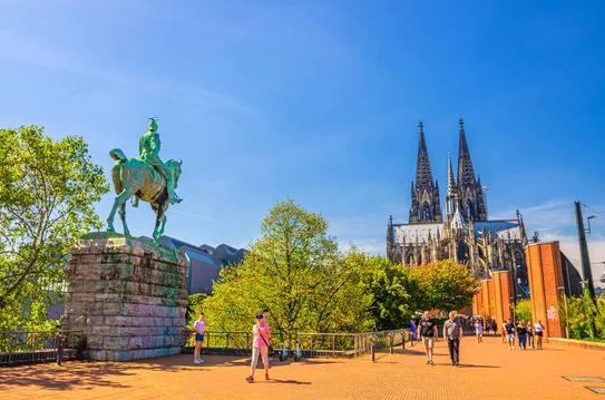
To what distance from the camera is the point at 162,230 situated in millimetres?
16439

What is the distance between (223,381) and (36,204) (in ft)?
44.8

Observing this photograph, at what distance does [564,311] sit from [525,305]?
46.7 feet

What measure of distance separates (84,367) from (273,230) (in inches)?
633

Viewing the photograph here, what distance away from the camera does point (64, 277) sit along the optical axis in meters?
20.9

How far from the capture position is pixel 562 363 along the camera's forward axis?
644 inches

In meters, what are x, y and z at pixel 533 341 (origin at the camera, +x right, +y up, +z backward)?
(12.77, -7.84, -26.30)

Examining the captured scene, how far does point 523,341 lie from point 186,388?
21506 millimetres

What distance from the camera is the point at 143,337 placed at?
13832 millimetres

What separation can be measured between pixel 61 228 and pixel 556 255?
33130 millimetres

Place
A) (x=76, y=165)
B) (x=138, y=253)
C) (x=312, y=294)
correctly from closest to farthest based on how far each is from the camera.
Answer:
1. (x=138, y=253)
2. (x=76, y=165)
3. (x=312, y=294)

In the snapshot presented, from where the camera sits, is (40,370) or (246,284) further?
(246,284)

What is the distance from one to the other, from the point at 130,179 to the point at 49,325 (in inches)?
397

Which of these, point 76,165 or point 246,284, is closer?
point 76,165

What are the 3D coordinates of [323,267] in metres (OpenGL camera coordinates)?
(1.20, -3.88, -26.98)

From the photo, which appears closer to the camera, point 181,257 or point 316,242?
point 181,257

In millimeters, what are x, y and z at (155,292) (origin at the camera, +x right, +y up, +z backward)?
(-4548, -2859, -14611)

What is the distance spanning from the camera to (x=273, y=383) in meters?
10.1

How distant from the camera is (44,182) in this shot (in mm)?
19327

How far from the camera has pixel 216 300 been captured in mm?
27002

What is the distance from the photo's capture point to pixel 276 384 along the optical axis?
9.91 meters

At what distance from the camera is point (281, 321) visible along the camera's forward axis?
1016 inches

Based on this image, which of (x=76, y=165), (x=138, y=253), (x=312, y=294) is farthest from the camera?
(x=312, y=294)
